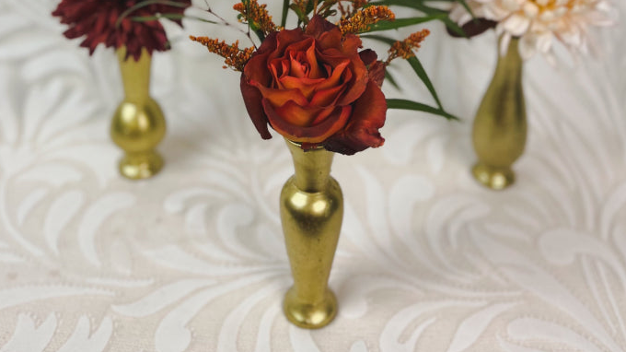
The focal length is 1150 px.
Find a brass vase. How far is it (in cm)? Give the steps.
Pixel: (310, 236)
Edges: (310, 328), (312, 149)
Span in pixels = √((312 − 310)² + (328 − 149)²) = 179 px
Physical span ≈ 10.8 cm
Depth = focal length × physical span ÷ span in pixels = 1150 × 10.8 ÷ 179 = 69.4 cm
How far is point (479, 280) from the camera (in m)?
0.772
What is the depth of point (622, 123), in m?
0.923
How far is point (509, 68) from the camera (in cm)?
81.8
